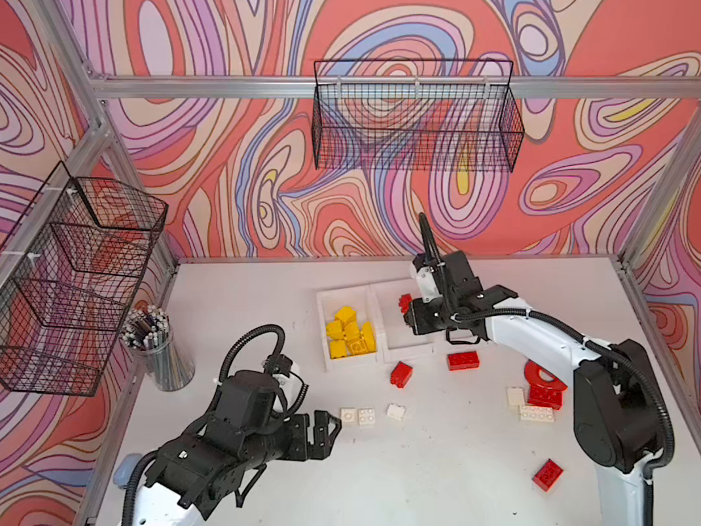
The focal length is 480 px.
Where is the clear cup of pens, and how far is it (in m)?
(147, 331), 0.885 m
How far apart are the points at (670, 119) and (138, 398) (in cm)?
124.9
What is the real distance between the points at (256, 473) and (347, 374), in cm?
38.5
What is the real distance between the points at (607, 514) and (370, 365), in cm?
51.5
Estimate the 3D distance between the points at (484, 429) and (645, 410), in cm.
41.4
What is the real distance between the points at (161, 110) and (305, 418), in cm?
72.2
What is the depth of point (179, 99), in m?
0.964
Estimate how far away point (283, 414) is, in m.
0.677
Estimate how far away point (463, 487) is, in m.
0.867
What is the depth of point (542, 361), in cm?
63.2
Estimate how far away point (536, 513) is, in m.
0.844
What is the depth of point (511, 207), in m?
1.179
